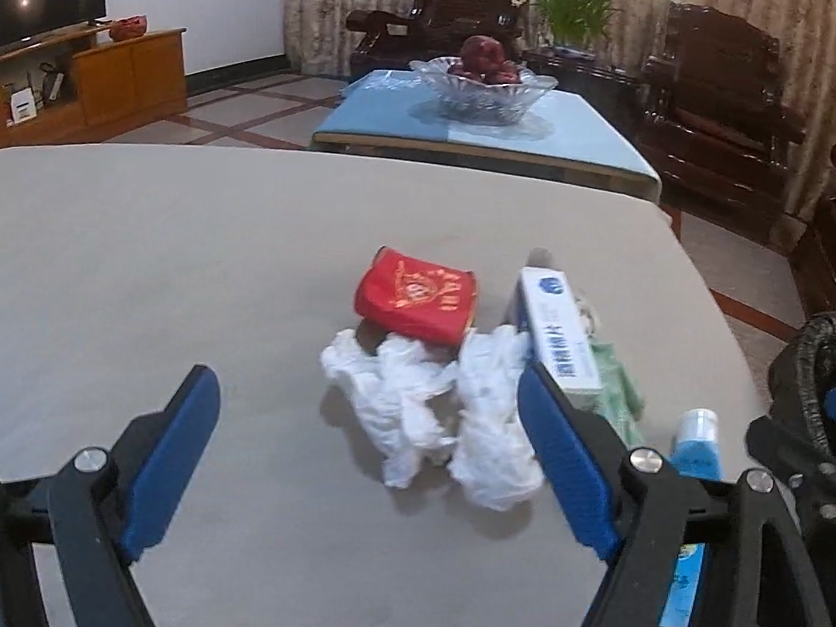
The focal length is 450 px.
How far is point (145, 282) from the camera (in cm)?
35.7
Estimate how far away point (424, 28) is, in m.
2.606
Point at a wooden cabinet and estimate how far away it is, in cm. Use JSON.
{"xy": [41, 108], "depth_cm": 207.4}
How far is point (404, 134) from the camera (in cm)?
68.2
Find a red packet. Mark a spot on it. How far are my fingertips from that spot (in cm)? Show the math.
Where the fingertips would meet: at (370, 373), depth ≈ 13.1 cm
Red packet: at (415, 295), depth ≈ 30.6 cm
Forward = object depth - fingertip depth = 30.6 - 13.1 = 17.5 cm
Right of the fingertips ≈ 3.1 cm
Down from the fingertips ≈ -0.8 cm
Total distance = sqrt(forward^2 + right^2 + down^2) = sqrt(17.5^2 + 3.1^2 + (-0.8)^2) = 17.8 cm
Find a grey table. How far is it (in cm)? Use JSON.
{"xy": [77, 276], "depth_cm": 36.2}
